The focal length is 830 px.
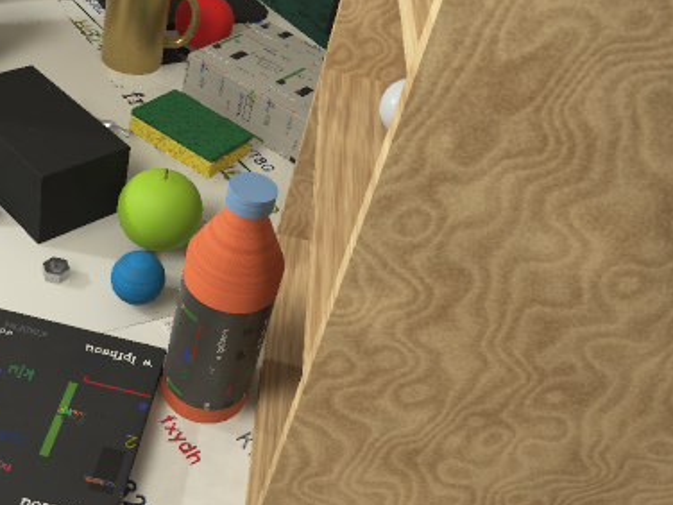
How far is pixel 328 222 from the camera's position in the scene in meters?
0.49

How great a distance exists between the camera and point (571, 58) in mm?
285

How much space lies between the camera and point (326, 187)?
515 mm

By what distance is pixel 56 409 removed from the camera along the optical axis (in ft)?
1.76

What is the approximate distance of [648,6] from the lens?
0.27 meters

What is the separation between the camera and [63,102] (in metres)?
0.70

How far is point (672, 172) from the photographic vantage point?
314mm

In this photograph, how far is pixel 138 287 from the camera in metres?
0.62

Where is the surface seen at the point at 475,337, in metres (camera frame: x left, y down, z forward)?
(-0.060, 0.037, 0.371)

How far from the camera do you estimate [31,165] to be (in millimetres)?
630
